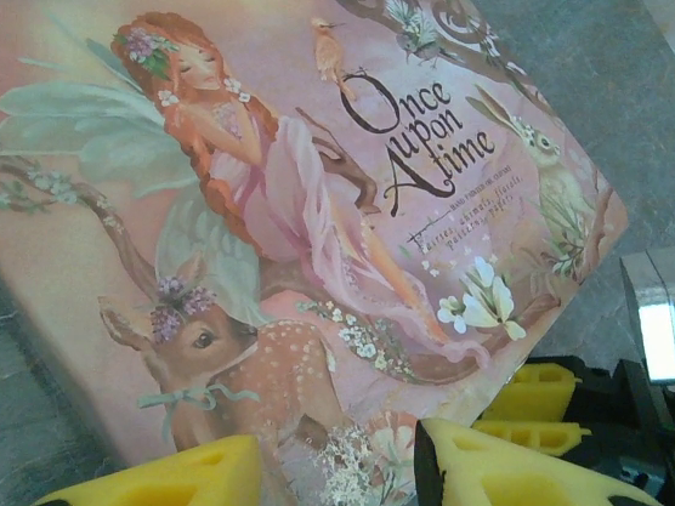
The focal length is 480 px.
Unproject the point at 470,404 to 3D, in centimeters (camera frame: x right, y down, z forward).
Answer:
(4.2, 4.8, 14.9)

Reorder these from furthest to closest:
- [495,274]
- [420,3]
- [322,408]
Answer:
[420,3], [495,274], [322,408]

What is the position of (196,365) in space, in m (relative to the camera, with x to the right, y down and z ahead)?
(-0.035, 0.028, 0.116)

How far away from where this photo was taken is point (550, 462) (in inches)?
2.82

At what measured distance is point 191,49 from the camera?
0.154 meters

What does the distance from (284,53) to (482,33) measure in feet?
0.395

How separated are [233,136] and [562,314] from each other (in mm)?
260

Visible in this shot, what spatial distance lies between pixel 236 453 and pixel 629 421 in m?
0.183

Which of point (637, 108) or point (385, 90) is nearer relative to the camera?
point (385, 90)

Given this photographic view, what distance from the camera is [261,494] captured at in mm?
111

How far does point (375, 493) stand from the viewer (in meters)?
0.124

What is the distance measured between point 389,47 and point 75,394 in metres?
0.172

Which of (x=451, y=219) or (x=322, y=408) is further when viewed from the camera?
(x=451, y=219)

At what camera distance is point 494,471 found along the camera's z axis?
0.070 m

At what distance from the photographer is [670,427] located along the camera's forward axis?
0.183 metres

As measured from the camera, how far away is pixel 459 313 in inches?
6.36

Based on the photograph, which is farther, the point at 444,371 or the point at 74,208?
the point at 444,371

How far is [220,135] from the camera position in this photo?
146mm

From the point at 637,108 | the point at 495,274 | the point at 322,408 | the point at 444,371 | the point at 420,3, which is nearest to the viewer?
the point at 322,408

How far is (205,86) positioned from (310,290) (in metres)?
0.072

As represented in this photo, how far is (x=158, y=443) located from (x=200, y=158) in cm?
7.8

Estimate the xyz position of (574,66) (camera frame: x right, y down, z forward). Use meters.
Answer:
(0.232, -0.182, 0.472)

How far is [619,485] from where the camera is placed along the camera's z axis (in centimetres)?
6.6
